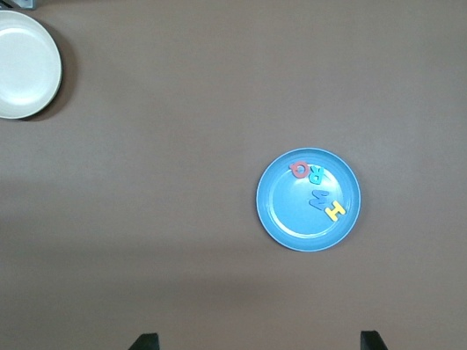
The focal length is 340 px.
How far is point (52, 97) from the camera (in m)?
0.649
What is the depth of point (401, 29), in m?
0.647
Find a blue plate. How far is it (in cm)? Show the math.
Pixel: (287, 220)
Edges: (255, 200), (361, 200)
Size in pixels = 361 - 255 = 106 px
Real size ≈ 20.1 cm
Depth = focal length × real size / size in pixels = 340 × 20.1 / 106 = 64.5 cm
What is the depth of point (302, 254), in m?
0.676
